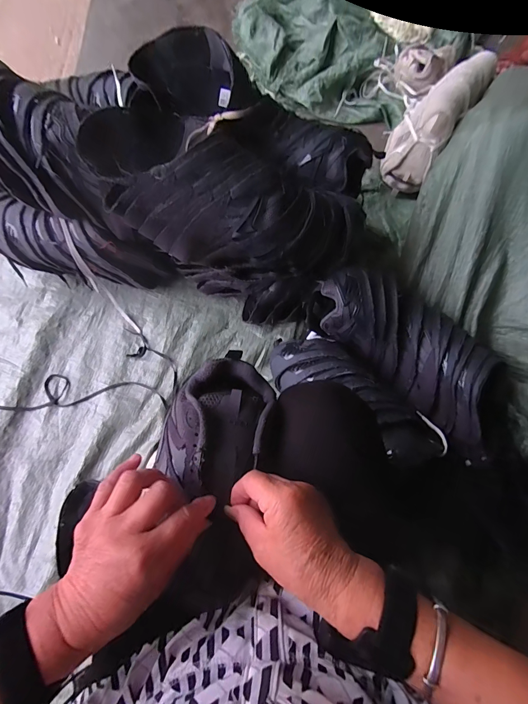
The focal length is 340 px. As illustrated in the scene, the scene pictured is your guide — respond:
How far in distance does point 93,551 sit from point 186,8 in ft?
5.946

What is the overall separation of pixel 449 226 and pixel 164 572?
2.664ft

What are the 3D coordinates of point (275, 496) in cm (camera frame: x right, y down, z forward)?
(0.9, 11.5, 27.3)

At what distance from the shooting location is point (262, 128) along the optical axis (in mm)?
607

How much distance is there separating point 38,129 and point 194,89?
0.967 ft

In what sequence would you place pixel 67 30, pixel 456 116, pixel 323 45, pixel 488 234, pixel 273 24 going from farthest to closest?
pixel 67 30 > pixel 273 24 > pixel 323 45 > pixel 456 116 > pixel 488 234

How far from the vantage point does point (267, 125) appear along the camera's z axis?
2.018 feet

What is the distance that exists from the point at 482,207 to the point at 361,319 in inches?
14.86

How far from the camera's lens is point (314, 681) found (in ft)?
0.803

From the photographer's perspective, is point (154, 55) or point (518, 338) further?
point (518, 338)

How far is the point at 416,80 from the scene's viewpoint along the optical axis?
1.078 metres

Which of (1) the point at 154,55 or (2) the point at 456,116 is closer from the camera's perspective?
(1) the point at 154,55

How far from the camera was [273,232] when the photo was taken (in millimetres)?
551

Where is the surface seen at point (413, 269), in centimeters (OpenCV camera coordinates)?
(34.2, -18.9, 78.9)

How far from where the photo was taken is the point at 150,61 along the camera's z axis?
647 millimetres

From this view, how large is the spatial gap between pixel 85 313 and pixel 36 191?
29.1 cm

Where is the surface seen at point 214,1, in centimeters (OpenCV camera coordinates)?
(-19.6, -138.9, 136.3)

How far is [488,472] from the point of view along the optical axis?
0.636 m

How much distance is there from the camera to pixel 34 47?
4.176 ft

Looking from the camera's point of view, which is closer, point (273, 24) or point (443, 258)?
point (443, 258)

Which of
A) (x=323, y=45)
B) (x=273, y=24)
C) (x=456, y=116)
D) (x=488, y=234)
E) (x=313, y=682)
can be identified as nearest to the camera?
(x=313, y=682)

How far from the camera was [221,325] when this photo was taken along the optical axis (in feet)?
2.731

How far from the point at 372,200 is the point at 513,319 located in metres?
0.482
